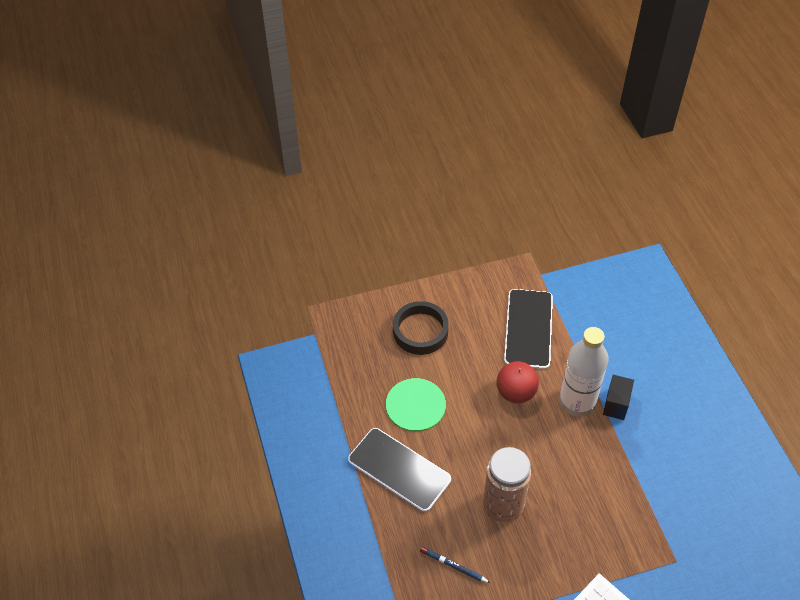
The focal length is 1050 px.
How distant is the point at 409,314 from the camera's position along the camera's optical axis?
5.954 feet

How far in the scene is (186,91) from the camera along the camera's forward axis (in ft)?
11.054

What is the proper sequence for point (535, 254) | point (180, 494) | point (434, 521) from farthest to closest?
point (535, 254) → point (180, 494) → point (434, 521)

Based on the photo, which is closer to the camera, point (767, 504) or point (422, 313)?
point (767, 504)

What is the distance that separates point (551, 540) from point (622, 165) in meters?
1.819

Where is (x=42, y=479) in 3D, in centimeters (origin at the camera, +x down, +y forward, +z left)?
(43.8, 256.3, 87.1)

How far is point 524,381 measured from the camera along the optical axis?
65.74 inches

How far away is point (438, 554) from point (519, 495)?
0.501 ft

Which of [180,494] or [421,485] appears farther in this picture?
[180,494]

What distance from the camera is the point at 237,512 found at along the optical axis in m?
2.508

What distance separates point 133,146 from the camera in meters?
3.226

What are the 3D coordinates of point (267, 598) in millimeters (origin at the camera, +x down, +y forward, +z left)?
(677, 2384, 300)

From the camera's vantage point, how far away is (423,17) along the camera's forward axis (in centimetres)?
357.6

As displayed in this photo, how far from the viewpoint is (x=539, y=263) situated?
2.946m

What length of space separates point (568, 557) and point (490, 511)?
0.132 meters

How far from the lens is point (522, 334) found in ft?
5.856

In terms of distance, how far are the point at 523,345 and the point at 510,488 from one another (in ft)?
1.102
